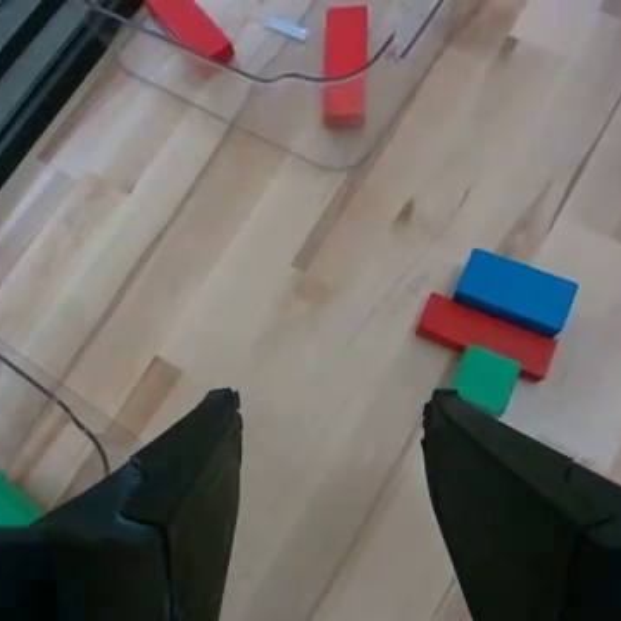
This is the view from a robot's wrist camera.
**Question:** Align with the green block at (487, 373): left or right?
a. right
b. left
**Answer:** a.

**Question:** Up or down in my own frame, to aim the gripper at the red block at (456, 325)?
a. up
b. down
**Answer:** b.

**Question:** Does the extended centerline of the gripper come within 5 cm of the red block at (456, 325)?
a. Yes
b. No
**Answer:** b.

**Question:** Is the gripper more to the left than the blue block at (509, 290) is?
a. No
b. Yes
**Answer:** b.

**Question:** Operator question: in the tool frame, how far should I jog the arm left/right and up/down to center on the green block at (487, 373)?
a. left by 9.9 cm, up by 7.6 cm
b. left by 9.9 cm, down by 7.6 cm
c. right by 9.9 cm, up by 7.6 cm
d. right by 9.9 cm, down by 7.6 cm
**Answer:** d.

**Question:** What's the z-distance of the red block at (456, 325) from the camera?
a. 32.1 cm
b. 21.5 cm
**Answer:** a.

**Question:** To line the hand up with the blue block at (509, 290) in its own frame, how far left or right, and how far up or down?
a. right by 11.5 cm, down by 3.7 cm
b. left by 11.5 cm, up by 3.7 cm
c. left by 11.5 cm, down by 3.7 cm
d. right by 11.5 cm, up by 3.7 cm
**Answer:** a.

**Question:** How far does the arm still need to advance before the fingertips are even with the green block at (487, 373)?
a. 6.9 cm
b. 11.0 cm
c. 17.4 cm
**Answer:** c.

